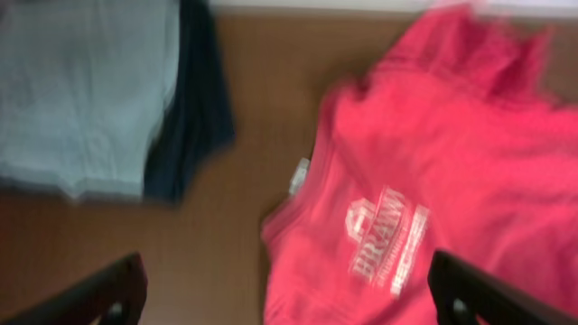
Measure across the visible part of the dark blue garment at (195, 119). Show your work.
Actual size ~ 21.1 cm
Endpoints: (179, 201), (214, 32)
Size in pixels = sqrt((214 - 179)**2 + (201 - 32)**2) = 173 px
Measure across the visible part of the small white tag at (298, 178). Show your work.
Actual size ~ 4.8 cm
Endpoints: (291, 194), (307, 159)
Size in pixels = sqrt((307 - 291)**2 + (194 - 159)**2) = 38 px
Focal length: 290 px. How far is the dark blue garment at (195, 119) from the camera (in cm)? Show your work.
Distance from the camera = focal length * actual size / size in pixels = 290 * 21.1 / 173 = 35.4 cm
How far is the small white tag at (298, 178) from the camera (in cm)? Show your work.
Distance from the camera = focal length * actual size / size in pixels = 290 * 4.8 / 38 = 36.6 cm
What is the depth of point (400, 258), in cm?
33.8
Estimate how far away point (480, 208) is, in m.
0.348
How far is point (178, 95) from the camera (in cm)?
33.7
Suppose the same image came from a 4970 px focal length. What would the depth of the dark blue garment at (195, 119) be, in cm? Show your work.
Distance from the camera = focal length * actual size / size in pixels = 4970 * 21.1 / 173 = 606.2 cm
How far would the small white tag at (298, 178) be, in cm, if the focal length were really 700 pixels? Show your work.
Distance from the camera = focal length * actual size / size in pixels = 700 * 4.8 / 38 = 88.4 cm
